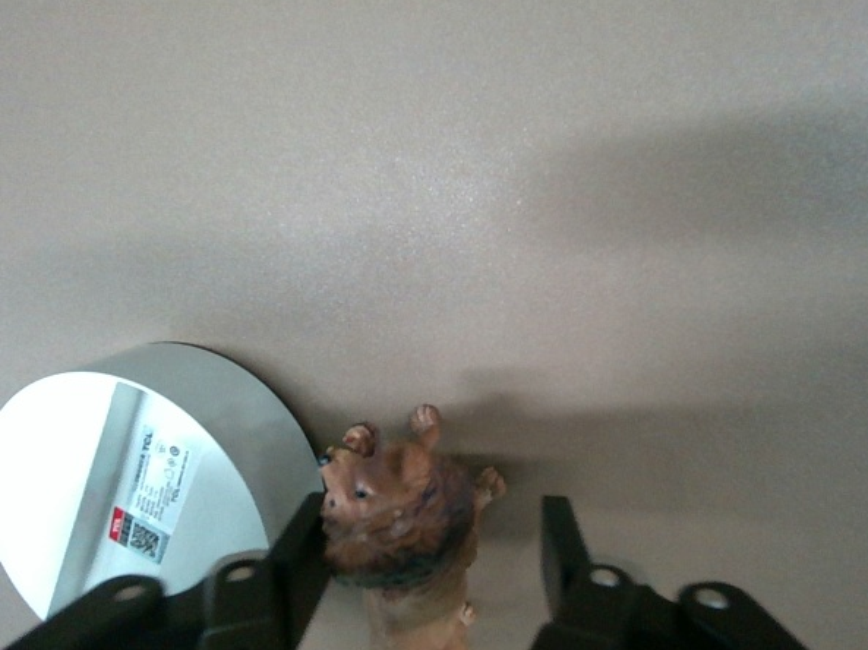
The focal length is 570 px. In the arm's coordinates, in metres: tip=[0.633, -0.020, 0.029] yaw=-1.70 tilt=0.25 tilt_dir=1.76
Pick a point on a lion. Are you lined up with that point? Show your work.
Lion: at (401, 507)
Spot straight below the gripper: (437, 545)
Gap right in the image ~ 0.003 m
Gap up in the image ~ 0.029 m
Image right, in the arm's axes = (cos(yaw), sin(yaw)) = (cos(-1.70), sin(-1.70)) = (-0.129, -0.992)
Image up, in the arm's axes = (-sin(yaw), cos(yaw)) = (0.992, -0.129)
Move = gap right * image right + gap up * image up = 0.003 * (-0.129, -0.992) + 0.029 * (0.992, -0.129) = (0.028, -0.007) m
New position = tip + move = (0.633, -0.020) + (0.028, -0.007) = (0.661, -0.027) m
Distance to move = sqrt(0.028**2 + (-0.007)**2) = 0.029 m
Lined up (within 0.02 m)? 0.029 >= 0.02, so no
